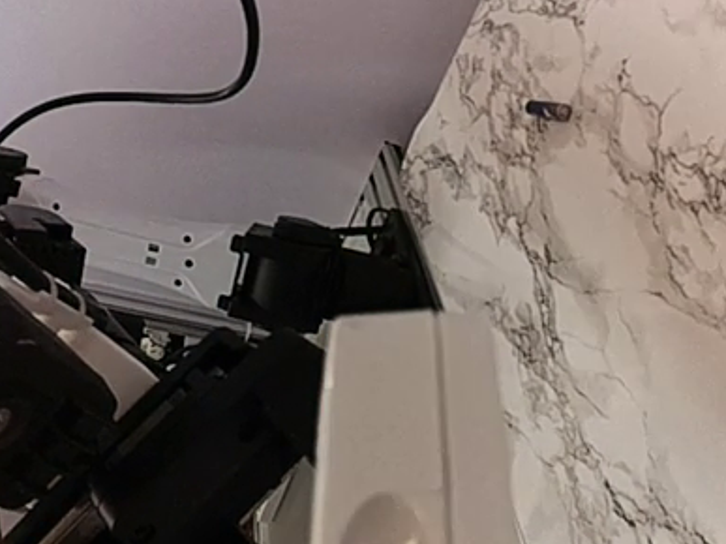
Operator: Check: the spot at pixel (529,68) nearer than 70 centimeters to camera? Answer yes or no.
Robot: Yes
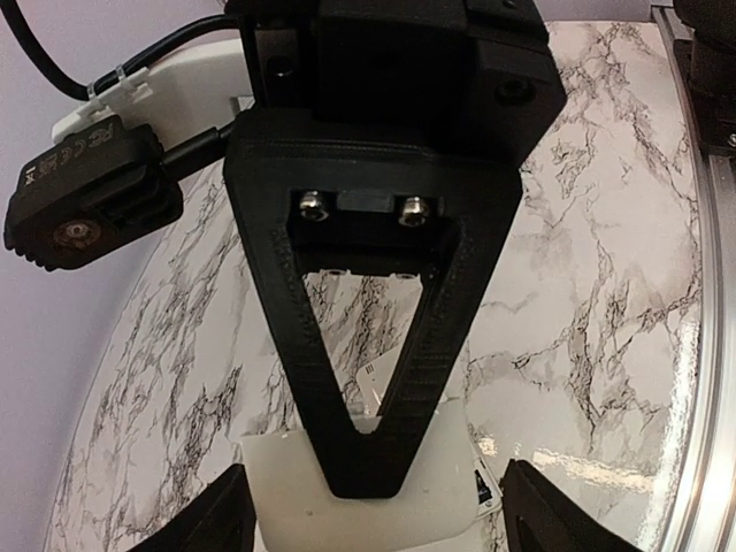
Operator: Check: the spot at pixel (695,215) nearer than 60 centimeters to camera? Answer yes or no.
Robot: Yes
